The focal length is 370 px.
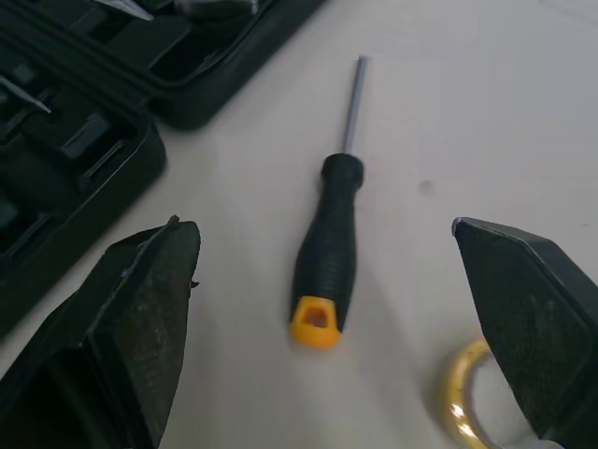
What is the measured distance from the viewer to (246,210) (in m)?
0.177

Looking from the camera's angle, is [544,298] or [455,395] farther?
[455,395]

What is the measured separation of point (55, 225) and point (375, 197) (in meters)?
0.136

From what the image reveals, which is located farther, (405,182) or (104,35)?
(104,35)

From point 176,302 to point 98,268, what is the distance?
0.019 meters

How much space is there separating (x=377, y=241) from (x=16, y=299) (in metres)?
0.148

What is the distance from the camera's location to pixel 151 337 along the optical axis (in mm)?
64

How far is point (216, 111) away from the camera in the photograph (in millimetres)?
201

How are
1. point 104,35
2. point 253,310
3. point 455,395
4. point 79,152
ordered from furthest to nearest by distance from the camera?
point 104,35, point 79,152, point 253,310, point 455,395

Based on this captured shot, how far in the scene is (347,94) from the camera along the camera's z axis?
0.208 m

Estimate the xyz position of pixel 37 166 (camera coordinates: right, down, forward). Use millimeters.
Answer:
(-130, -30, 181)

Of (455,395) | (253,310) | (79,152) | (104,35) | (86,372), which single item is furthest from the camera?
(104,35)

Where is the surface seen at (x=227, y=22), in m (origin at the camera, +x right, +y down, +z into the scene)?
(-0.040, -0.113, 0.204)

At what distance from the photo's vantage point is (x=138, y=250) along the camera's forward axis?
0.070 m

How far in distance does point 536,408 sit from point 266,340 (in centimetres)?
10.0

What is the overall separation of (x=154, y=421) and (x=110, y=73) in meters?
0.185

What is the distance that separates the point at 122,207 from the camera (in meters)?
0.162

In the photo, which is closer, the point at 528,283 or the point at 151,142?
the point at 528,283

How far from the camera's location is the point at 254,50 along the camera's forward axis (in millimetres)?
197

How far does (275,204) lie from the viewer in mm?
177

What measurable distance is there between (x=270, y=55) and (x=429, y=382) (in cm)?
18.8

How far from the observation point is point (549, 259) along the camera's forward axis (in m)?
0.065

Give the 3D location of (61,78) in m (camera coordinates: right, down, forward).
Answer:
(-0.128, -0.080, 0.196)
